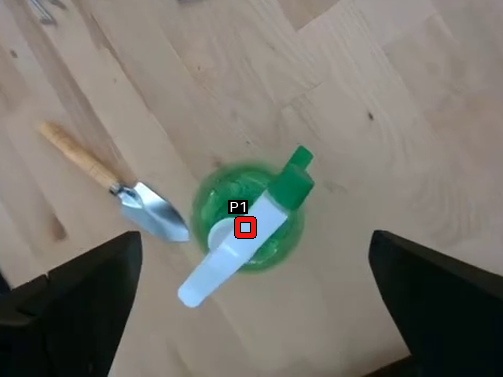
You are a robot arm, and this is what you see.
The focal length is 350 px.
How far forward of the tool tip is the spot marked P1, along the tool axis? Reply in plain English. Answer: Roughly 5.2 cm.
